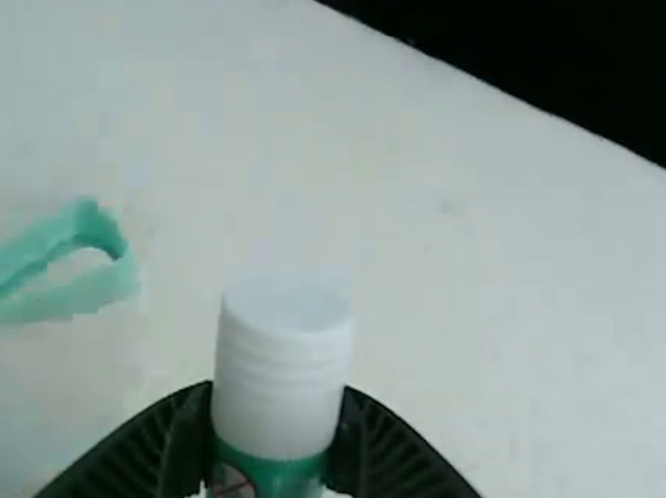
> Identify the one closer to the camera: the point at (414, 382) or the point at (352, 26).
The point at (414, 382), by the look of it.
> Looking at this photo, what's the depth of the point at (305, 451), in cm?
12.2 centimeters or so.
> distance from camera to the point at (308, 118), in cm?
The camera is 45.9 centimeters from the point at (308, 118).
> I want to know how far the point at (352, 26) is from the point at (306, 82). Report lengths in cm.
5.9 centimeters
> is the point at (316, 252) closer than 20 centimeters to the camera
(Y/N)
N
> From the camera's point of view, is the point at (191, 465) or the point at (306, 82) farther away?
My answer is the point at (306, 82).
